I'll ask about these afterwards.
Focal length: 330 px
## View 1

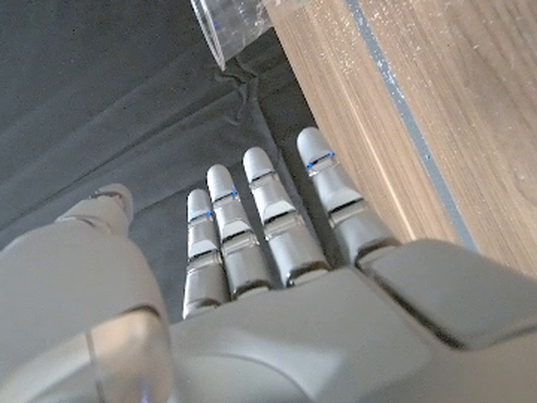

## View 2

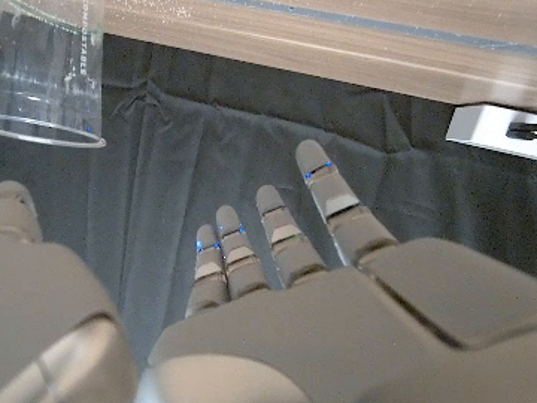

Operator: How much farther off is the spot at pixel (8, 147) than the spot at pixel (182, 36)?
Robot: The spot at pixel (8, 147) sits 12.7 cm further back.
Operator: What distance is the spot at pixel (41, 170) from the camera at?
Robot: 58.1 cm.
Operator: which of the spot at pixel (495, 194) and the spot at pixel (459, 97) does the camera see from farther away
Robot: That would be the spot at pixel (495, 194).
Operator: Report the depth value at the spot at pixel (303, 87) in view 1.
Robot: The camera is 55.1 cm from the spot at pixel (303, 87) in view 1.
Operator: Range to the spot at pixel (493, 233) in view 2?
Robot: It's roughly 58.2 cm from the lens.
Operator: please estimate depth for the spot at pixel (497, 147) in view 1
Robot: Roughly 22.6 cm from the viewpoint.
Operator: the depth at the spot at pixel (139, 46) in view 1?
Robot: Somewhere near 58.4 cm.
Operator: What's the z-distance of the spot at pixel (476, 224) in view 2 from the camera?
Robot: Approximately 58.0 cm.
